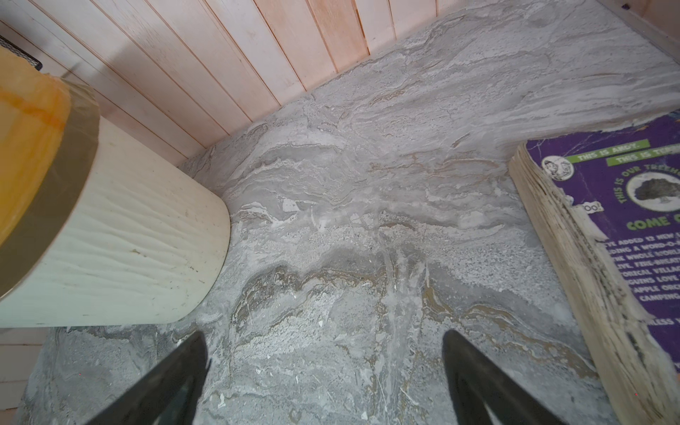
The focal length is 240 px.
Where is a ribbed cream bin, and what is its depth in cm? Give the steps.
Position in the image: (131, 263)
Edges: (61, 228), (197, 304)
Size in pixels = √((197 − 61)² + (304 − 228)²) = 156 px
Actual size ≈ 18.8 cm
Depth = focal length × actual size / size in pixels = 240 × 18.8 / 156 = 28.9 cm
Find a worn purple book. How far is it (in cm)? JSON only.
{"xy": [586, 161], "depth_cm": 19.2}
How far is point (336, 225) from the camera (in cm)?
30.9
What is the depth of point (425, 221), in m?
0.259
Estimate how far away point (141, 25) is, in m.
0.384
